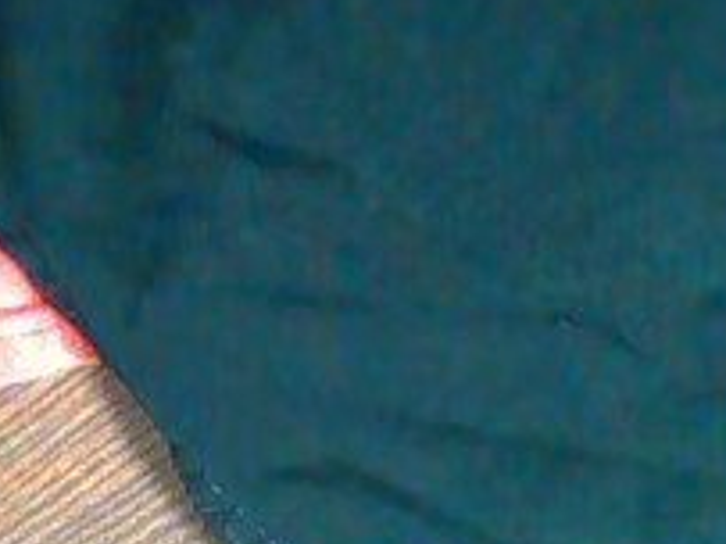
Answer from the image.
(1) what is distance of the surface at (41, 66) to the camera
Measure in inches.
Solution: 8.9 in
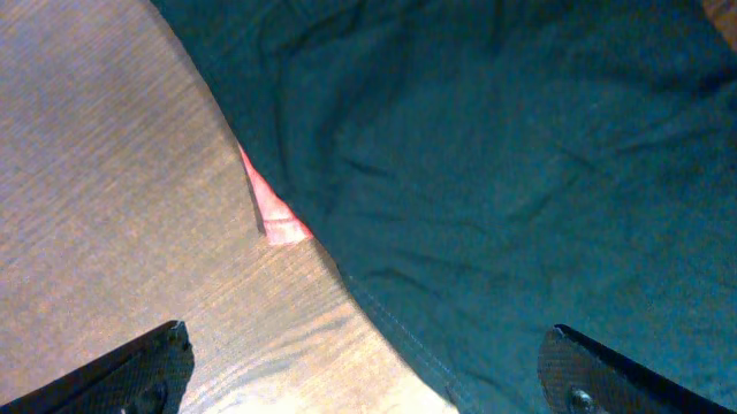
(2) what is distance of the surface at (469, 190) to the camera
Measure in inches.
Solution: 9.4 in
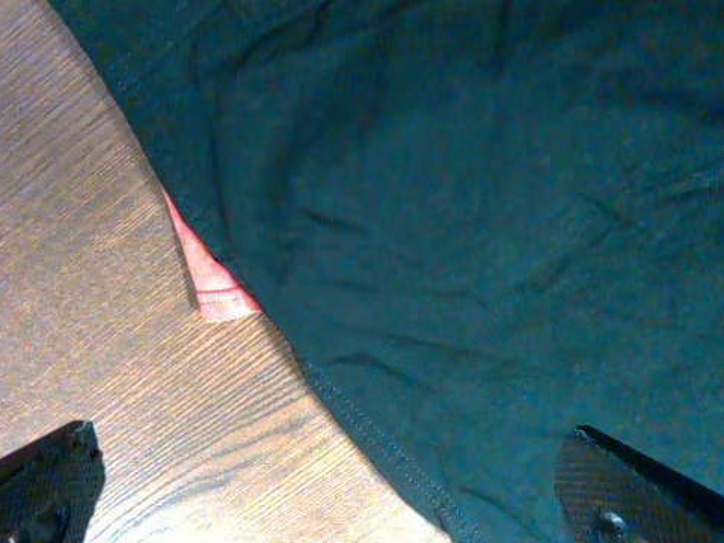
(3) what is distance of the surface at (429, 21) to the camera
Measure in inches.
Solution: 8.8 in
